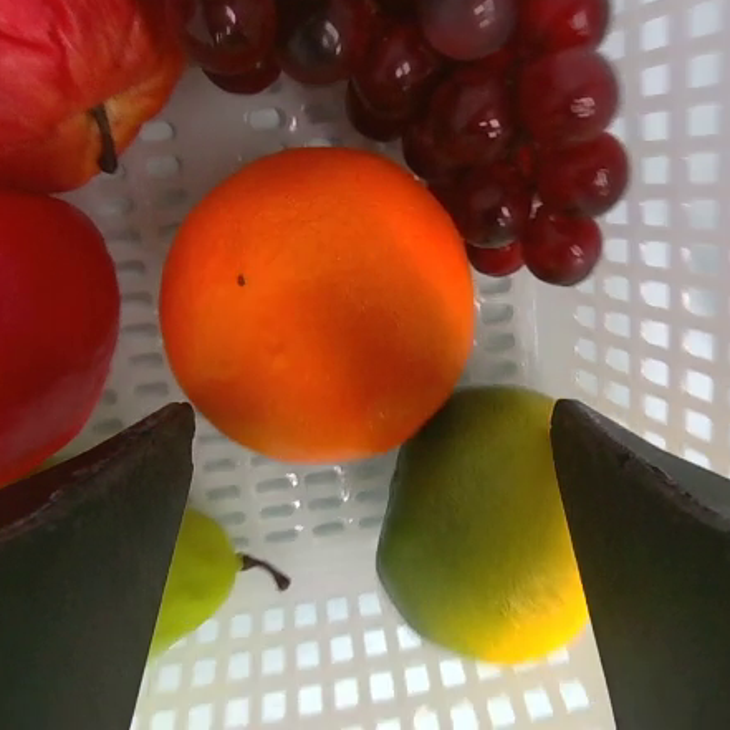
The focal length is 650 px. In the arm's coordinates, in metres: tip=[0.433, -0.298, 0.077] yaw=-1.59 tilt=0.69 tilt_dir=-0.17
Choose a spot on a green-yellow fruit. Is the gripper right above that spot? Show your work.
Green-yellow fruit: pixel (490, 532)
Spot straight below the gripper: (369, 405)
Error right in the picture ~ 0.027 m
Error up in the picture ~ -0.027 m
Picture right, in the arm's axes = (cos(yaw), sin(yaw)) = (cos(-1.59), sin(-1.59)) = (-0.019, -1.000)
Picture up, in the arm's axes = (-sin(yaw), cos(yaw)) = (1.000, -0.019)
Move = error right * picture right + error up * picture up = 0.027 * (-0.019, -1.000) + (-0.027) * (1.000, -0.019) = (-0.028, -0.026) m
Target = tip + move = (0.433, -0.298) + (-0.028, -0.026) = (0.405, -0.324) m
Length of the move = sqrt((-0.028)**2 + (-0.026)**2) = 0.038 m
Lined up (within 0.02 m)? 0.038 >= 0.02, so no
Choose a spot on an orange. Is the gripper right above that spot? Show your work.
Orange: pixel (320, 300)
Spot straight below the gripper: (369, 405)
Error right in the picture ~ -0.011 m
Error up in the picture ~ 0.028 m
Picture right, in the arm's axes = (cos(yaw), sin(yaw)) = (cos(-1.59), sin(-1.59)) = (-0.019, -1.000)
Picture up, in the arm's axes = (-sin(yaw), cos(yaw)) = (1.000, -0.019)
Move = error right * picture right + error up * picture up = -0.011 * (-0.019, -1.000) + 0.028 * (1.000, -0.019) = (0.028, 0.010) m
Target = tip + move = (0.433, -0.298) + (0.028, 0.010) = (0.461, -0.288) m
Length of the move = sqrt(0.028**2 + 0.010**2) = 0.030 m
Lined up (within 0.02 m)? 0.030 >= 0.02, so no
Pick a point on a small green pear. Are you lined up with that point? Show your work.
Small green pear: pixel (199, 573)
Spot straight below the gripper: (369, 405)
Error right in the picture ~ -0.047 m
Error up in the picture ~ -0.057 m
Picture right, in the arm's axes = (cos(yaw), sin(yaw)) = (cos(-1.59), sin(-1.59)) = (-0.019, -1.000)
Picture up, in the arm's axes = (-sin(yaw), cos(yaw)) = (1.000, -0.019)
Move = error right * picture right + error up * picture up = -0.047 * (-0.019, -1.000) + (-0.057) * (1.000, -0.019) = (-0.056, 0.048) m
Target = tip + move = (0.433, -0.298) + (-0.056, 0.048) = (0.377, -0.250) m
Length of the move = sqrt((-0.056)**2 + 0.048**2) = 0.074 m
Lined up (within 0.02 m)? 0.074 >= 0.02, so no
